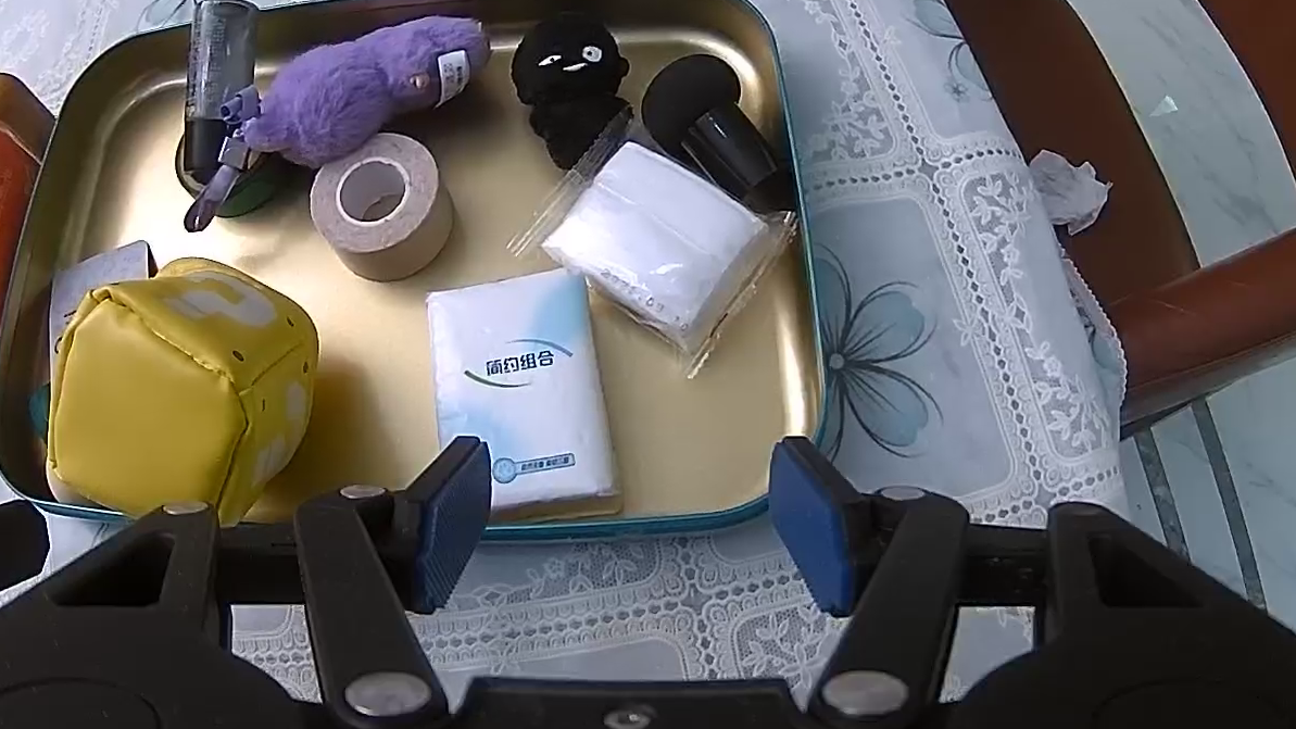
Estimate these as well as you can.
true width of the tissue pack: 5.3 cm
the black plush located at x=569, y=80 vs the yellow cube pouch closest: the yellow cube pouch
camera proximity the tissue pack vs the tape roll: the tissue pack
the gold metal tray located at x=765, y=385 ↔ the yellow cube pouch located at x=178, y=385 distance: 18.4 cm
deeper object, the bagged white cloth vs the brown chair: the brown chair
